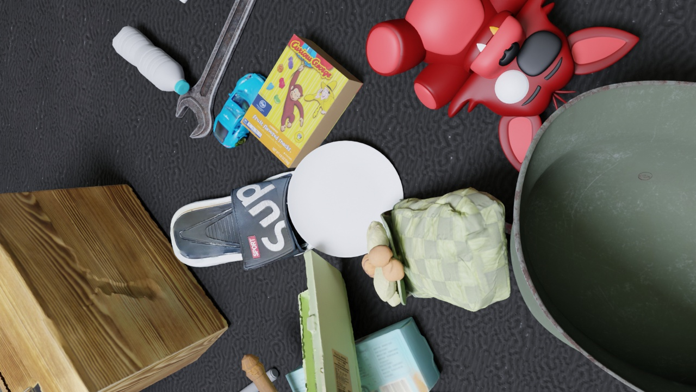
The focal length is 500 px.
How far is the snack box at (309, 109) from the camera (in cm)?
59.8
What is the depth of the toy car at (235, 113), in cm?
64.3
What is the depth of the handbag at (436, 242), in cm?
48.4
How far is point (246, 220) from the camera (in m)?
0.61
